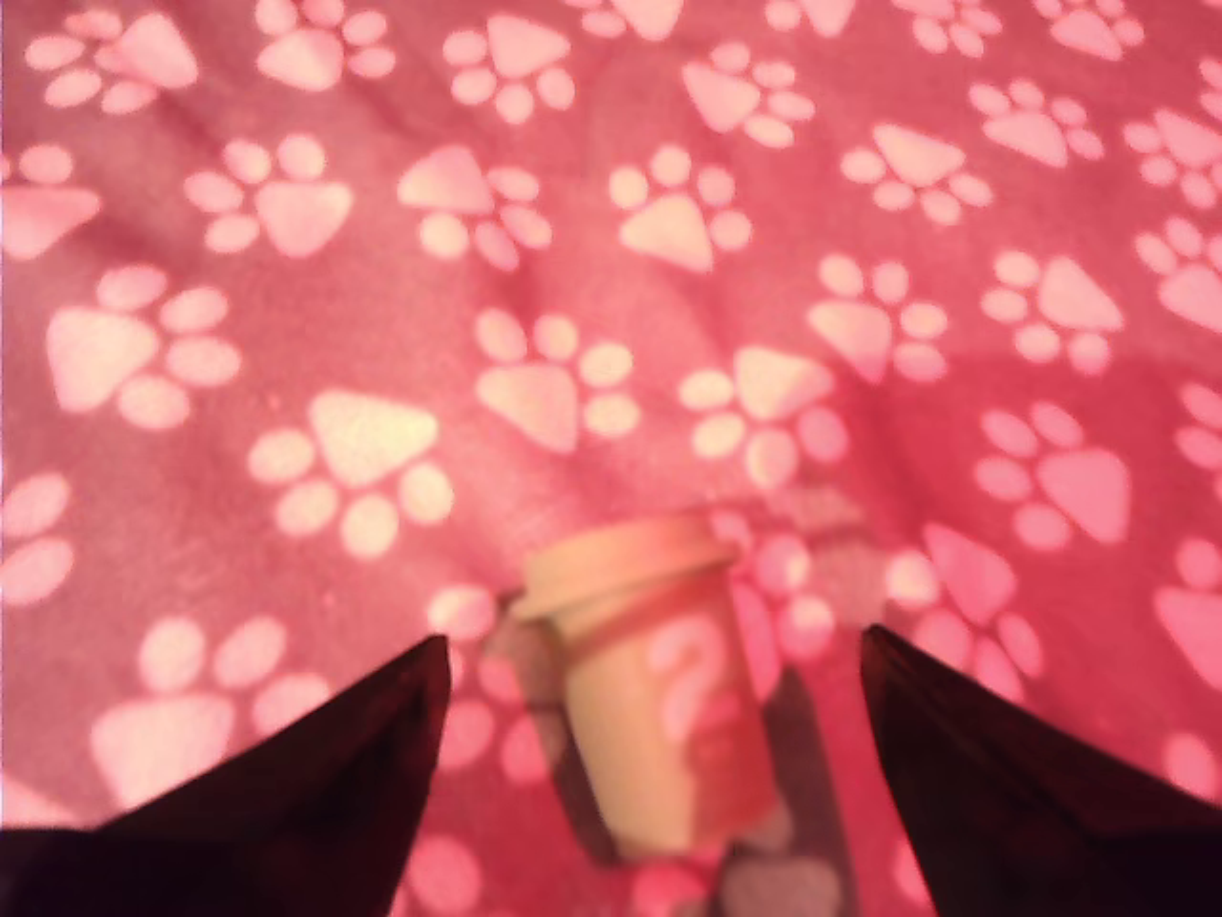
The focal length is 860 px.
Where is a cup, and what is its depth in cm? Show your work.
Location: (634, 593)
Edges: (613, 526), (670, 853)
Apparent span = sqrt((670 - 613)^2 + (853 - 526)^2) = 332 px
Physical span: about 4.4 cm
Depth = focal length * physical span / apparent span = 860 * 4.4 / 332 = 11.4 cm
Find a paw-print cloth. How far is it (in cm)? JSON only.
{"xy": [396, 295], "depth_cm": 16.8}
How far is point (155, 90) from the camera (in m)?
0.181
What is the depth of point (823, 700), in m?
0.147
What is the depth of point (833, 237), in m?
0.193
